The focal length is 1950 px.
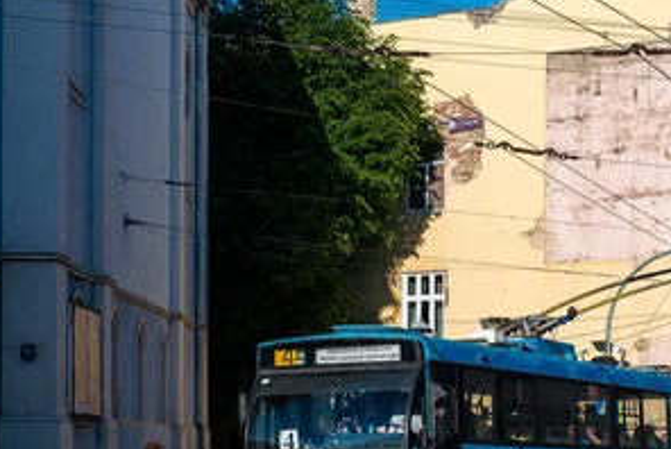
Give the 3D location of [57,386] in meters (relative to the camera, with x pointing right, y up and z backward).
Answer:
(-4.33, -2.53, -30.29)

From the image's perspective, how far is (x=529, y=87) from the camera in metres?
51.4

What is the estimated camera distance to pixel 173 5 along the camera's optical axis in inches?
1638

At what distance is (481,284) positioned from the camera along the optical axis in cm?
5197

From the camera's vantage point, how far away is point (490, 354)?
2592 centimetres

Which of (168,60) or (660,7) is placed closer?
(168,60)

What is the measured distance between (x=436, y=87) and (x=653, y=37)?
5.88 meters

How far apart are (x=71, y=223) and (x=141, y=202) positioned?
6.74m

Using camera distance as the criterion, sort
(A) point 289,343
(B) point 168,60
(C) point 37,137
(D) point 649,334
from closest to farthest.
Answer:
(A) point 289,343 < (C) point 37,137 < (B) point 168,60 < (D) point 649,334

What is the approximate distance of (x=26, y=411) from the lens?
30.2m

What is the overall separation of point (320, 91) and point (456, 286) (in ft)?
24.6

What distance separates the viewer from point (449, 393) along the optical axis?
24.3 meters

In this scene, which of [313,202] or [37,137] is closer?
[37,137]

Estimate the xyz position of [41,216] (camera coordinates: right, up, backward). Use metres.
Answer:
(-4.60, 0.12, -30.55)

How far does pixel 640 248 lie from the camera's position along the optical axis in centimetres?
5001

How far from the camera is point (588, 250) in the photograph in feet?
167

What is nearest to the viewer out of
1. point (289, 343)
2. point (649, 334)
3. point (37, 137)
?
point (289, 343)

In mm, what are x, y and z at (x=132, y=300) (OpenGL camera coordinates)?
(-3931, -1471, -37695)

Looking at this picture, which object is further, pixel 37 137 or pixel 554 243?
pixel 554 243

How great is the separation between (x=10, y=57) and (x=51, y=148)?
1.62 meters

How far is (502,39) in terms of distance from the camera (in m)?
51.4

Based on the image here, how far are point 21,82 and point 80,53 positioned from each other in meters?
2.99

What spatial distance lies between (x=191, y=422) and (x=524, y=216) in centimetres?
1252
